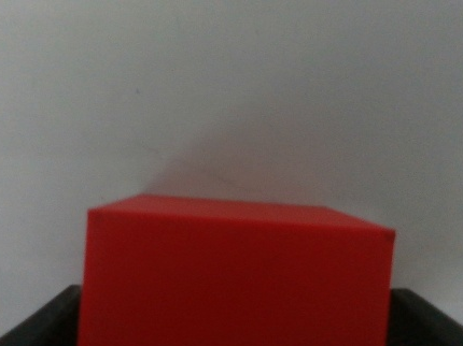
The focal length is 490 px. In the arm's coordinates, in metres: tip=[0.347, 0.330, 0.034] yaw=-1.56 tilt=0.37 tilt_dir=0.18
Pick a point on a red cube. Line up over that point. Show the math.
Red cube: pixel (236, 290)
Where the gripper would land: (237, 321)
Offset right in the image ≈ 0.000 m
Offset up in the image ≈ 0.012 m
Image right, in the arm's axes = (cos(yaw), sin(yaw)) = (cos(-1.56), sin(-1.56)) = (0.011, -1.000)
Image up, in the arm's axes = (-sin(yaw), cos(yaw)) = (1.000, 0.011)
Move = offset right * image right + offset up * image up = 0.000 * (0.011, -1.000) + 0.012 * (1.000, 0.011) = (0.012, 0.000) m
Goal = tip + move = (0.347, 0.330) + (0.012, 0.000) = (0.359, 0.330) m
Distance to move = sqrt(0.012^2 + 0.000^2) = 0.012 m
Lined up to begin with (within 0.02 m)? 0.012 < 0.02, so yes
